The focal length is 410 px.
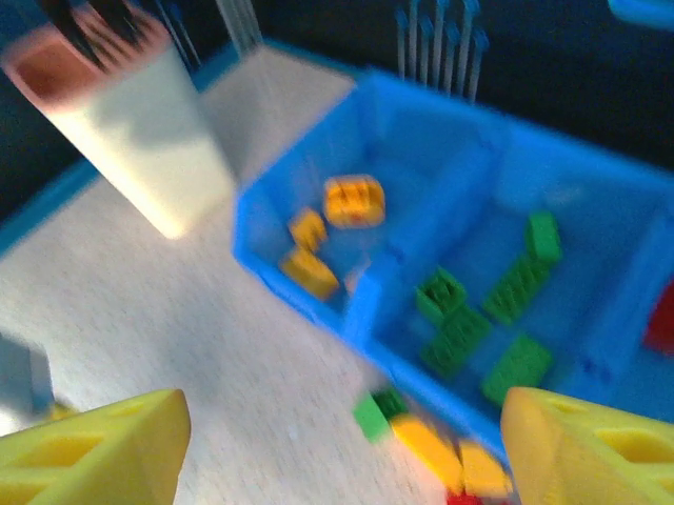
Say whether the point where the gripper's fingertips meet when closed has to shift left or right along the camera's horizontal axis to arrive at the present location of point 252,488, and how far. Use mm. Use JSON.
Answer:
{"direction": "left", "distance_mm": 75}

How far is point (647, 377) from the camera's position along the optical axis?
13.36 inches

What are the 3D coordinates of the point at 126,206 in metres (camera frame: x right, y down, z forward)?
(-0.283, -0.067, 0.549)

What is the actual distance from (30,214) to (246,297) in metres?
0.38

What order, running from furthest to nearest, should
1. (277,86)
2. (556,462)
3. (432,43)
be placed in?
1. (277,86)
2. (432,43)
3. (556,462)

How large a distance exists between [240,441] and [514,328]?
0.27 m

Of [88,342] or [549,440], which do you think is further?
[88,342]

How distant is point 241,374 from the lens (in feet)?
1.32

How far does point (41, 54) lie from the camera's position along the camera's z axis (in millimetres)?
399

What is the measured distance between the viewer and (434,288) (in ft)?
1.21

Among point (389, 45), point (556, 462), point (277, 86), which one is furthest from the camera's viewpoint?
point (277, 86)

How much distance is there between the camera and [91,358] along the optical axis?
0.44 m

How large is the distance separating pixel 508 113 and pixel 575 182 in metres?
0.20

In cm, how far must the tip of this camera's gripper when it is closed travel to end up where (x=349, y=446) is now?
28.9

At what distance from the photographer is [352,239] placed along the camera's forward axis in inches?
18.01

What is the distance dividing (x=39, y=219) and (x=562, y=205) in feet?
2.14

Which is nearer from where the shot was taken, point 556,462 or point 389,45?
point 556,462

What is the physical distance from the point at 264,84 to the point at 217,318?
1.292 feet

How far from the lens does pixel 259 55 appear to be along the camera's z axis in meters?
0.69

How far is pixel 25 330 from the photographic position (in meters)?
0.47

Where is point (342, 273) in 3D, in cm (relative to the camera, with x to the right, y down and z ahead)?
(0.4, 1.7, 43.7)

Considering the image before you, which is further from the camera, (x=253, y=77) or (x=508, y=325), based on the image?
(x=253, y=77)

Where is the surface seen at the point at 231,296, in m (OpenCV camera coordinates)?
(-0.117, 0.043, 0.449)

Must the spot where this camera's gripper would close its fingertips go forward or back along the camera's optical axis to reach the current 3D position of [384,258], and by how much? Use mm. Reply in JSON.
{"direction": "forward", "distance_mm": 221}

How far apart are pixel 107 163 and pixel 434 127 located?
32.7 cm

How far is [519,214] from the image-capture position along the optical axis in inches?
16.91

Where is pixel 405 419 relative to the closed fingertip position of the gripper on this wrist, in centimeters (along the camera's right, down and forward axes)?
(5.3, 9.6, 23.7)
